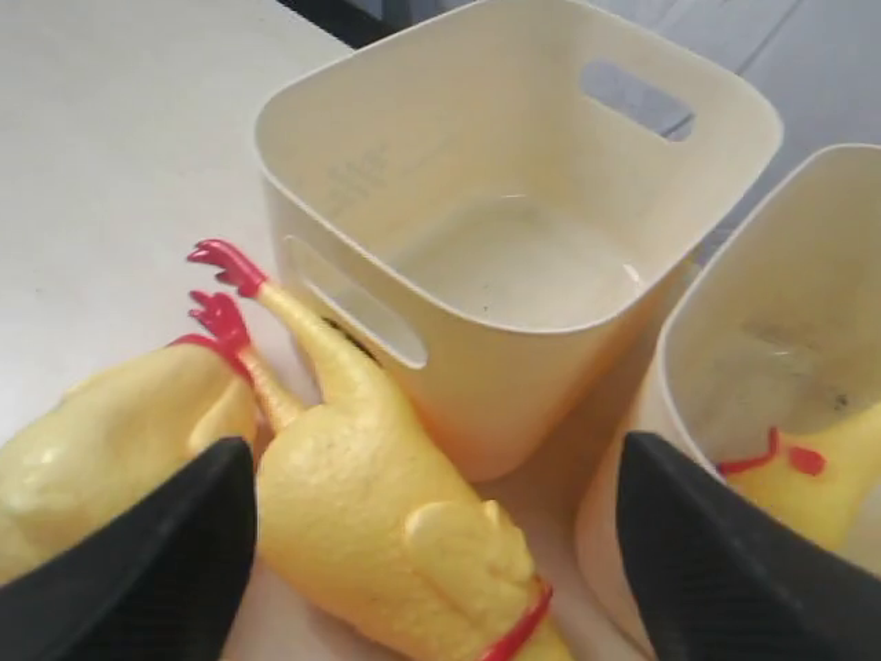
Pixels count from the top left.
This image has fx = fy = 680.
Input: TCP to the short rubber chicken at (375, 529), side/vertical/depth components (centimeters)?
Output: left by 2.1 centimetres, then down by 9.1 centimetres, then forward by 10.0 centimetres
